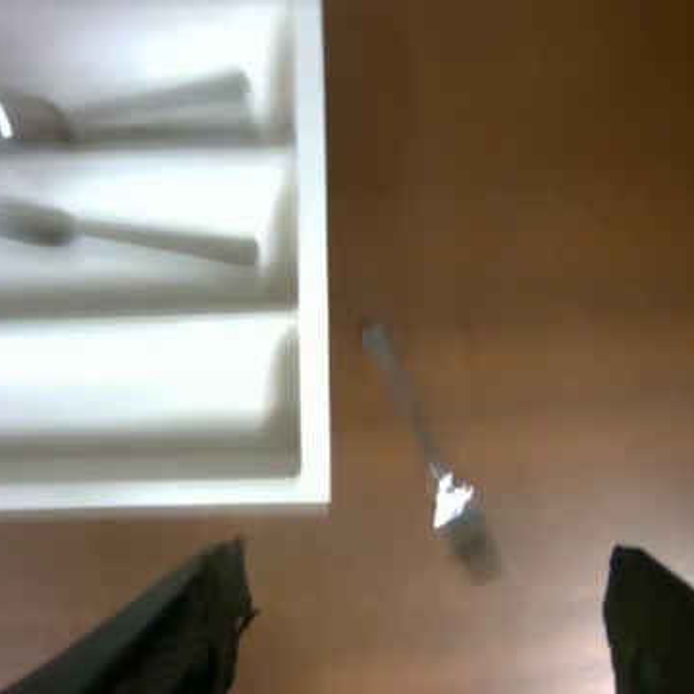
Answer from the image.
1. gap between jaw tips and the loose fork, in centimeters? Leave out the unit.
34.5
